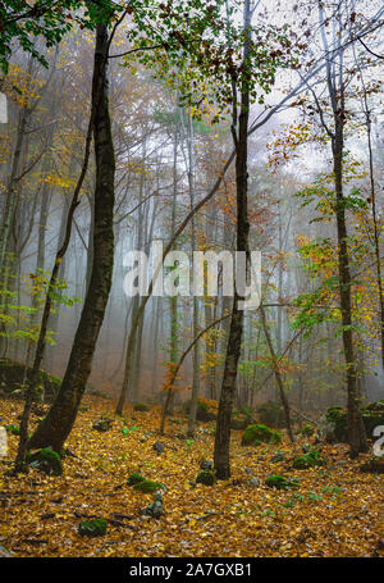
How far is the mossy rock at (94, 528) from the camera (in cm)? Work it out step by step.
Opposite edges: (78, 527), (107, 527)
Real size ≈ 32.2 cm
Size in the image = 107 - 78 = 29 px
Focal length ≈ 330 px
Depth = focal length × real size / size in the image = 330 × 32.2 / 29 = 366.4 cm
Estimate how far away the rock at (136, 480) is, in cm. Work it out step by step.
Opposite edges: (127, 479), (145, 479)
Real size ≈ 29.5 cm
Size in the image = 145 - 127 = 18 px
Depth = focal length × real size / size in the image = 330 × 29.5 / 18 = 540.8 cm
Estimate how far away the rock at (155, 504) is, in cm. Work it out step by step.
Opposite edges: (161, 492), (144, 515)
Real size ≈ 37.9 cm
Size in the image = √((161 - 144)² + (515 - 492)²) = 29 px
Depth = focal length × real size / size in the image = 330 × 37.9 / 29 = 431.3 cm
